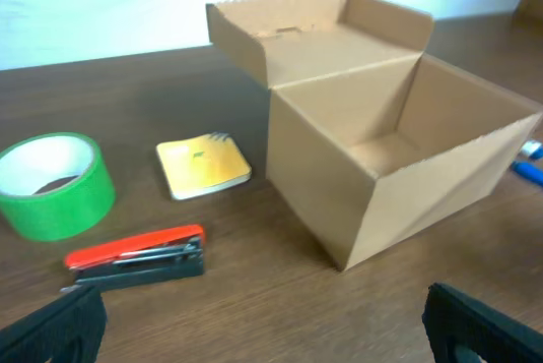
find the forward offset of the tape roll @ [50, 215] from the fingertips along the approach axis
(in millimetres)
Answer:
Roughly 151 mm.
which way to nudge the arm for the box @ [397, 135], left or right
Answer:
I'm going with right.
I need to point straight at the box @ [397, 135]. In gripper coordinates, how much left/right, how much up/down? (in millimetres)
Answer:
To line the gripper up with the box @ [397, 135] in its own frame, it should move 161 mm right and 56 mm down.
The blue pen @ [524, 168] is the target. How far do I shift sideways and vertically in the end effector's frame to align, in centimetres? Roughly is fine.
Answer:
The sideways and vertical offset from the gripper's axis to the blue pen @ [524, 168] is 29 cm right and 7 cm down.
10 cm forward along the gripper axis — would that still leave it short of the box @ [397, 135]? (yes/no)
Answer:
yes
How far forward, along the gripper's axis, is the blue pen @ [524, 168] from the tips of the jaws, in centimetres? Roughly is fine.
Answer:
27 cm more.
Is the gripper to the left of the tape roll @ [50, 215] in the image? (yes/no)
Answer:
no
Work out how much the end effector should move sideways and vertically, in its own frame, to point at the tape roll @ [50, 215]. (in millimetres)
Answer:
The gripper should go 173 mm left and 64 mm down.
